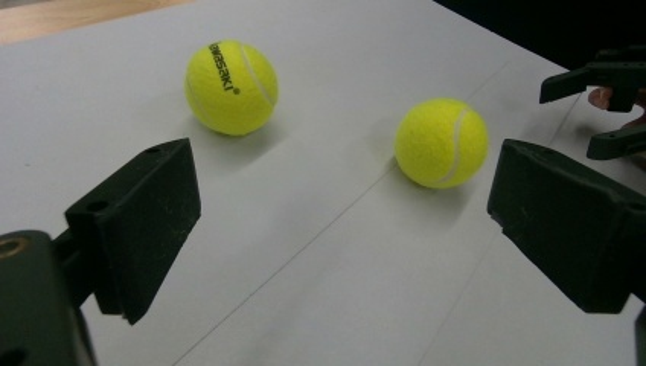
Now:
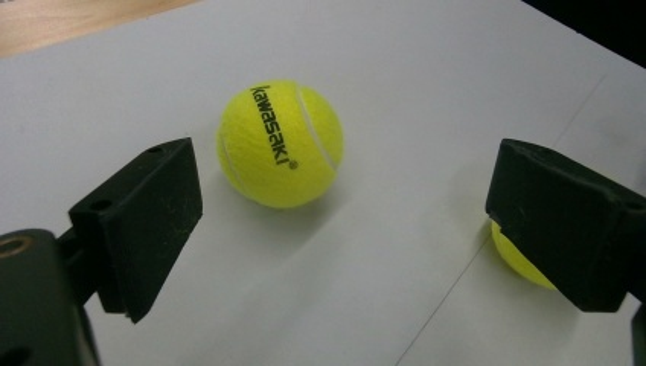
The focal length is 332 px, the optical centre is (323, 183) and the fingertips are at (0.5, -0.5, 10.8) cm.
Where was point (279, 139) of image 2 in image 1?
[226, 73]
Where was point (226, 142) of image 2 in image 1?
[189, 79]
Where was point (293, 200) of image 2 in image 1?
[240, 125]
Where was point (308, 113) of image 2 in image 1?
[247, 58]
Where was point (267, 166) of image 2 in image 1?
[218, 92]
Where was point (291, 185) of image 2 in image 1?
[236, 107]
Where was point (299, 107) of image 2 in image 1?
[241, 54]
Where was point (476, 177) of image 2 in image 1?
[391, 126]
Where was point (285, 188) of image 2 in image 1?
[232, 109]
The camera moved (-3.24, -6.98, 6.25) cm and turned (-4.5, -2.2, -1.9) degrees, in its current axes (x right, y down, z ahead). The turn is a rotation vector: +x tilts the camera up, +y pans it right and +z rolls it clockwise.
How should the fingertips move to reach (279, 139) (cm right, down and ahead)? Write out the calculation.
In image 1: (226, 73)
Lens distortion: small
Without the rotation = (226, 73) rotated by (4.5, 2.2, 1.9) degrees = (241, 41)
Parallax in y = 41 − 139 = -98 px
Pixels from centre = 41 − 183 = -142 px
Depth = (focal length × move down − pixels from centre × move ahead) ÷ parallax = (332 × (-6.98) − (-142) × 6.25) ÷ (-98) = (-2317.36 − (-887.5)) ÷ (-98) = -1429.86 ÷ (-98) = 14.6 cm
Right of the camera = (x − centre x) × depth ÷ focal length = (279 − 323) × 14.6 ÷ 332 = -1.9 cm
Down from the camera = (y − centre y) × depth ÷ focal length = (139 − 183) × 14.6 ÷ 332 = -1.9 cm
From the fingertips = (right, down, depth) − fingertips = (-1.9, -1.9, 14.6) − (0.5, -0.5, 10.8) = (-2.4, -1.4, 3.8) cm
Between the fingers? no
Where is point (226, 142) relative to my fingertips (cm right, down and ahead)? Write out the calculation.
In image 1: (189, 79)
Lens distortion: small
Without the rotation = (189, 79) rotated by (4.5, 2.2, 1.9) degrees = (204, 47)
Parallax in y = 47 − 142 = -95 px
Pixels from centre = 47 − 183 = -136 px
Depth = (focal length × move down − pixels from centre × move ahead) ÷ parallax = (332 × (-6.98) − (-136) × 6.25) ÷ (-95) = (-2317.36 − (-850)) ÷ (-95) = -1467.36 ÷ (-95) = 15.4 cm
Right of the camera = (x − centre x) × depth ÷ focal length = (226 − 323) × 15.4 ÷ 332 = -4.5 cm
Down from the camera = (y − centre y) × depth ÷ focal length = (142 − 183) × 15.4 ÷ 332 = -1.9 cm
From the fingertips = (right, down, depth) − fingertips = (-4.5, -1.9, 15.4) − (0.5, -0.5, 10.8) = (-5.0, -1.4, 4.6) cm
Between the fingers? no
